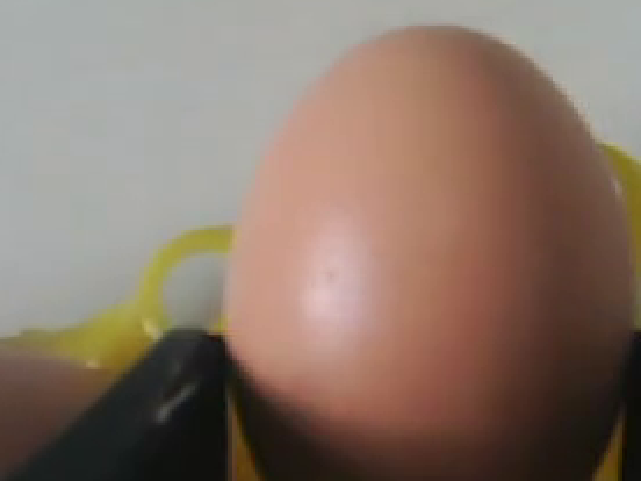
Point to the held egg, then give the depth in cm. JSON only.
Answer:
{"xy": [430, 228], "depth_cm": 10.2}

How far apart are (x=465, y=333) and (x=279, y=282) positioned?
0.02 m

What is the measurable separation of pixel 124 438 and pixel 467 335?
0.03 m

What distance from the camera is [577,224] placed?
0.345 ft

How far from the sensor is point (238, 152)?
0.625 feet

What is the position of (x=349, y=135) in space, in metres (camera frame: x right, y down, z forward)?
(0.003, -0.010, 0.108)

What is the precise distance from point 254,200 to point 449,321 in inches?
1.04

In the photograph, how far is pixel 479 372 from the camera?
101 millimetres

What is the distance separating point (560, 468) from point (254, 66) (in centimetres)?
10.5

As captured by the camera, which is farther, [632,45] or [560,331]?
[632,45]

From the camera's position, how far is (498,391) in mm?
102

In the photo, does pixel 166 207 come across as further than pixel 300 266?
Yes

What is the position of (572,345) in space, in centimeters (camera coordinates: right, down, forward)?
(2.3, 0.9, 10.4)

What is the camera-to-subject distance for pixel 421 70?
0.361ft

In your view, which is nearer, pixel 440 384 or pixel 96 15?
pixel 440 384

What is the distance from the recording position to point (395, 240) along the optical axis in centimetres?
10.2

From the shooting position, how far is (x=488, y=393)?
0.334ft

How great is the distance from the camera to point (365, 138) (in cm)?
10.7
